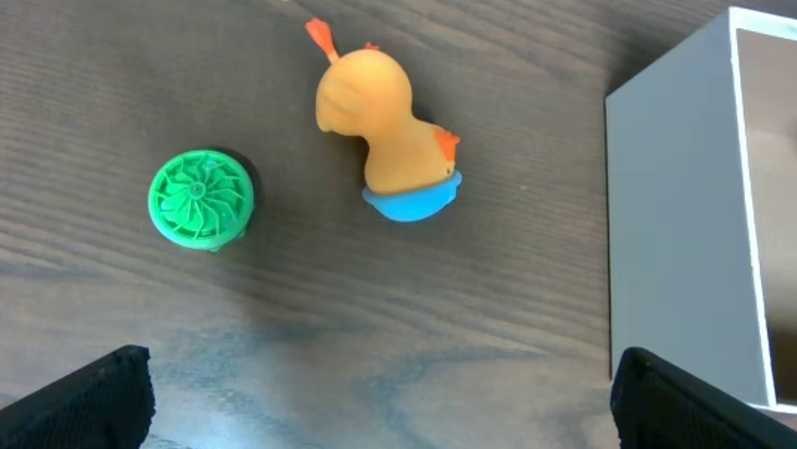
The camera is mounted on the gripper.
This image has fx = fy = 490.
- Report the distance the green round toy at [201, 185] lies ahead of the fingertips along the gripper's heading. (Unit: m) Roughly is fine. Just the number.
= 0.15
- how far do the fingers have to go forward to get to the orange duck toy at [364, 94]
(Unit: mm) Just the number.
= 179
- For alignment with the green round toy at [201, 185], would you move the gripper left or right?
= left
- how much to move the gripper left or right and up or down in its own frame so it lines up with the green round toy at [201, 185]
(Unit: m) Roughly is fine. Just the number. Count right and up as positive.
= (-0.09, -0.03)
